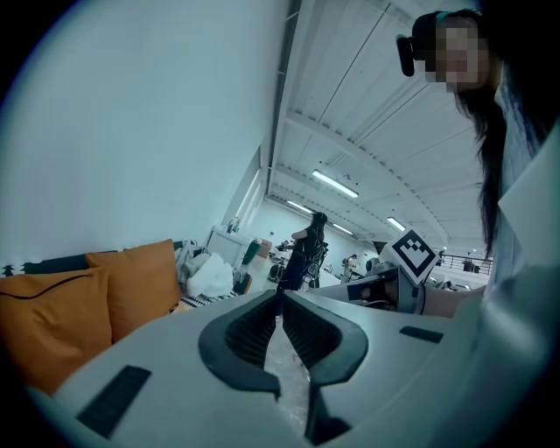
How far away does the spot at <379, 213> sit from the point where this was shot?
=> 370.6 centimetres.
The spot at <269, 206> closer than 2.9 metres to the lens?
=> No.
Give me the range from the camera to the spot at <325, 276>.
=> 329.4 centimetres.
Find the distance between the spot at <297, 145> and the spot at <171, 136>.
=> 269.1 centimetres.
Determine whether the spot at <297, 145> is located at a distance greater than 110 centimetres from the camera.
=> Yes.
